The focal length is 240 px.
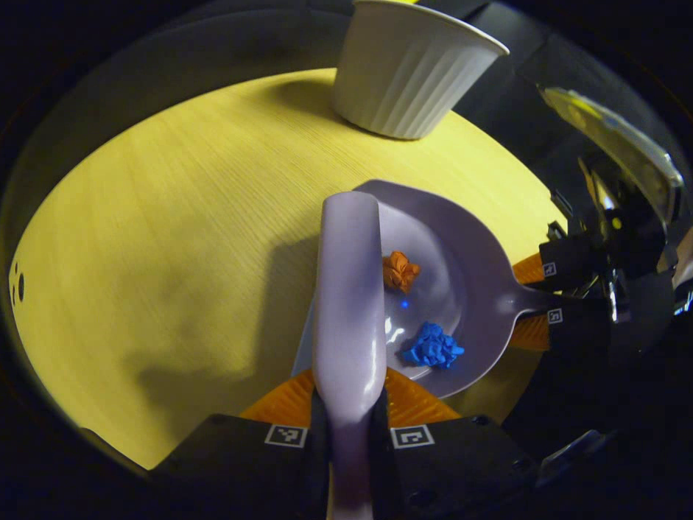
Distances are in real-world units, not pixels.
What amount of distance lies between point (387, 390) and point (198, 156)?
32.2 centimetres

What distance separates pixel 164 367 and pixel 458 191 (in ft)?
1.353

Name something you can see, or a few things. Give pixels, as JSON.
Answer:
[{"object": "bin", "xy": [407, 66]}]

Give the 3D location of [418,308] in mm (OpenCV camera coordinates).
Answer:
(67, 52, 208)

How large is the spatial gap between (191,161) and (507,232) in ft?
1.451

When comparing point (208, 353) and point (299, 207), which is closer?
point (208, 353)

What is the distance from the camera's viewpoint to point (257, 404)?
3.43 inches

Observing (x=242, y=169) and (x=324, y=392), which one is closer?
(x=324, y=392)

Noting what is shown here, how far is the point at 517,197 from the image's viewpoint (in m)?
0.336

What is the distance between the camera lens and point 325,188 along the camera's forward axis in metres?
0.243

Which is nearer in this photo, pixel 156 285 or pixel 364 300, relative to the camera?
pixel 364 300

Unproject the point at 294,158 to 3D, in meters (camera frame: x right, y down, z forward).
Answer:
(-0.061, -0.135, 0.250)

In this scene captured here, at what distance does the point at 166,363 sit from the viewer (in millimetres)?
141

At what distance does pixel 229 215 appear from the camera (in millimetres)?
204

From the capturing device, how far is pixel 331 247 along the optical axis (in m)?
0.131

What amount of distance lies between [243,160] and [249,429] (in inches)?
10.93

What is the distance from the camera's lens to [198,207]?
19.9cm

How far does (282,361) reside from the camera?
6.74 inches
